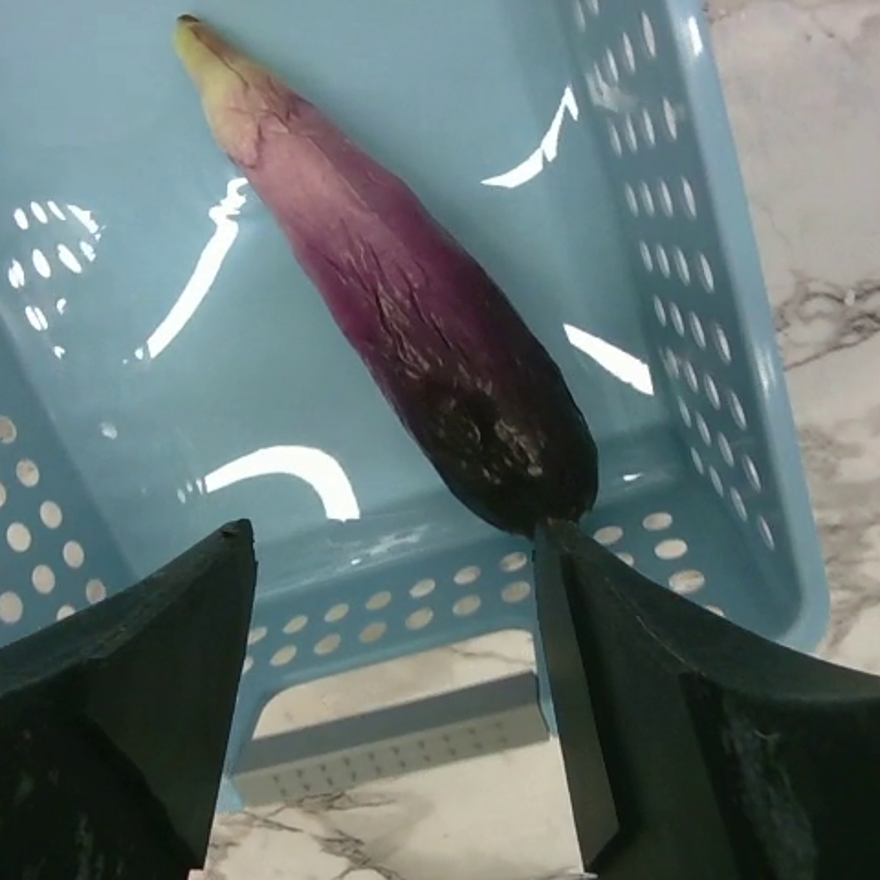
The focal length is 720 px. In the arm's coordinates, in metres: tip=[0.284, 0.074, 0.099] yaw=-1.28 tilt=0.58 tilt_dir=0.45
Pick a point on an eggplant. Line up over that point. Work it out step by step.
Eggplant: pixel (462, 371)
Going straight down, the gripper lands at: (424, 461)
Error right in the image ≈ 0.011 m
Error up in the image ≈ 0.027 m
Image right, in the arm's axes = (cos(yaw), sin(yaw)) = (cos(-1.28), sin(-1.28)) = (0.287, -0.958)
Image up, in the arm's axes = (-sin(yaw), cos(yaw)) = (0.958, 0.287)
Move = error right × image right + error up × image up = 0.011 × (0.287, -0.958) + 0.027 × (0.958, 0.287) = (0.029, -0.003) m
New position = tip + move = (0.284, 0.074) + (0.029, -0.003) = (0.313, 0.071) m
Length of the move = √(0.029² + (-0.003)²) = 0.029 m
Lined up before the move (within 0.02 m)? 0.029 ≥ 0.02, so no
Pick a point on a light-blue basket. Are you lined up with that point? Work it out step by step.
Light-blue basket: pixel (96, 367)
Going straight down, the gripper lands at: (424, 461)
Error right in the image ≈ -0.110 m
Error up in the image ≈ 0.020 m
Image right, in the arm's axes = (cos(yaw), sin(yaw)) = (cos(-1.28), sin(-1.28)) = (0.287, -0.958)
Image up, in the arm's axes = (-sin(yaw), cos(yaw)) = (0.958, 0.287)
Move = error right × image right + error up × image up = -0.110 × (0.287, -0.958) + 0.020 × (0.958, 0.287) = (-0.012, 0.111) m
New position = tip + move = (0.284, 0.074) + (-0.012, 0.111) = (0.272, 0.185) m
Length of the move = √((-0.012)² + 0.111²) = 0.112 m
Lined up (within 0.02 m)? 0.112 ≥ 0.02, so no
